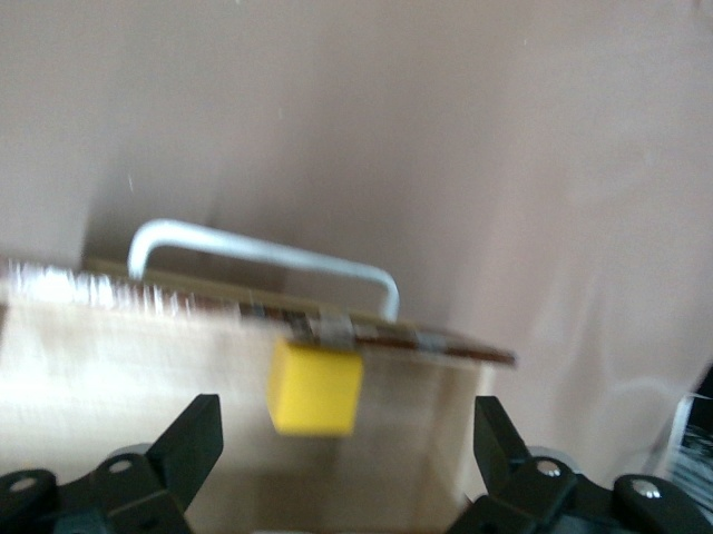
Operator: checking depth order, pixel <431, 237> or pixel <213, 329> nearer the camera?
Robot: pixel <213, 329>
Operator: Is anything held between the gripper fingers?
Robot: No, nothing held
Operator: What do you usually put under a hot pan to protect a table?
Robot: A trivet
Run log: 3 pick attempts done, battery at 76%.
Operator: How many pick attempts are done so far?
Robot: 3 pick attempts are done so far.
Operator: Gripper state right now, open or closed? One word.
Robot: Open
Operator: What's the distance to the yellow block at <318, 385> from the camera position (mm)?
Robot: about 272 mm
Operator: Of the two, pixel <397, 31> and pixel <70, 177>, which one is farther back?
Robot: pixel <397, 31>
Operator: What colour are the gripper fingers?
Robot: Black
